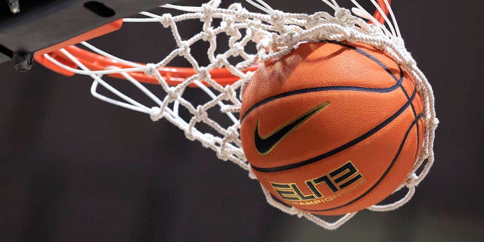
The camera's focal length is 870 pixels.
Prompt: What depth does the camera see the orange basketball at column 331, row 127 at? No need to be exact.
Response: 112 cm

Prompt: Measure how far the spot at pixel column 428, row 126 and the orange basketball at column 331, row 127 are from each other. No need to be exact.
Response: 18 cm

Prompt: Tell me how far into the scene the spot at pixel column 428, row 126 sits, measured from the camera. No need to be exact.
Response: 122 cm

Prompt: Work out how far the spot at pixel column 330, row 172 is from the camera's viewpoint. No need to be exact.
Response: 114 cm

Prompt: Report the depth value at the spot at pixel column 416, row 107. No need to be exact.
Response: 118 cm

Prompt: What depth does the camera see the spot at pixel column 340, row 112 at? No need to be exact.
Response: 112 cm

